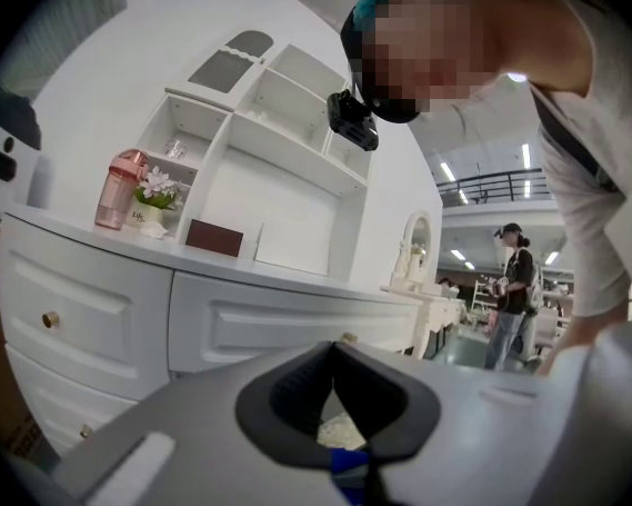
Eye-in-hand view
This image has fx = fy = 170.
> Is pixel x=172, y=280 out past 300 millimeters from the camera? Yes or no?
no
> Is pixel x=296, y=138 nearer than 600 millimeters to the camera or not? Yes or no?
no
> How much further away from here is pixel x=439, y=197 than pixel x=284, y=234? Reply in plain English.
The difference in camera distance, pixel x=439, y=197 minus pixel x=284, y=234, is 1020 millimeters.
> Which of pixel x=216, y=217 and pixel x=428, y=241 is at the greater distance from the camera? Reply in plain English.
Comparing pixel x=428, y=241 and pixel x=216, y=217, the more distant object is pixel x=428, y=241.
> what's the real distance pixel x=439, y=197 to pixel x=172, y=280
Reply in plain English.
Measured in 3D, the distance from pixel x=439, y=197 to pixel x=172, y=280 is 2609 millimeters.
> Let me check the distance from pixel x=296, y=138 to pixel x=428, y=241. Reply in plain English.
As the crow flies, pixel x=296, y=138 to pixel x=428, y=241 is 1645 millimeters.
